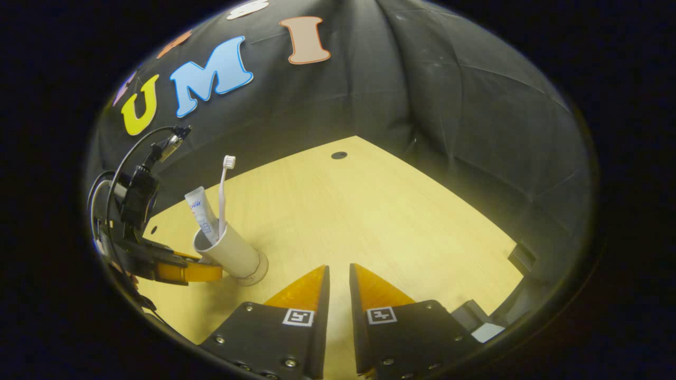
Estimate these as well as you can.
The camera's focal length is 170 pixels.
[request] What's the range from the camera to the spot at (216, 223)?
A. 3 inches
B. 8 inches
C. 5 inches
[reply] B
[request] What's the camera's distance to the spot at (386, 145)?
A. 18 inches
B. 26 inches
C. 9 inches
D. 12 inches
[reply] B
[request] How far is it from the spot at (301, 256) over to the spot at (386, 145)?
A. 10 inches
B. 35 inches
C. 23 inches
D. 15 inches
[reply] C
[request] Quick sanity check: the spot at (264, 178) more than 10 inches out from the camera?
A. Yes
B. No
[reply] A
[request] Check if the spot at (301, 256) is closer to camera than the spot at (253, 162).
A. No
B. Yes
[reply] B
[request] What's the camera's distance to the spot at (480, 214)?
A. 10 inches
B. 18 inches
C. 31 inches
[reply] A
